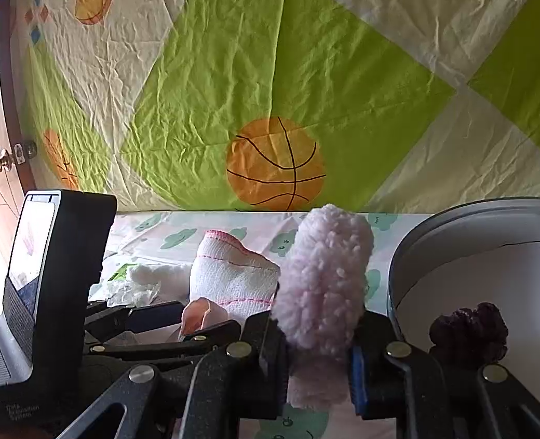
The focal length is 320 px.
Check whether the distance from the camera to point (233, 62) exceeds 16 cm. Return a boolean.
True
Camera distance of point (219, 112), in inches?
~16.5 in
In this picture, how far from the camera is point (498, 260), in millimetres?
~257 mm
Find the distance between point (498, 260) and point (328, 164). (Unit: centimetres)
~24.1 cm
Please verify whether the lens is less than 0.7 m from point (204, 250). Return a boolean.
True
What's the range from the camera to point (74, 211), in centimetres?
~11.4 cm
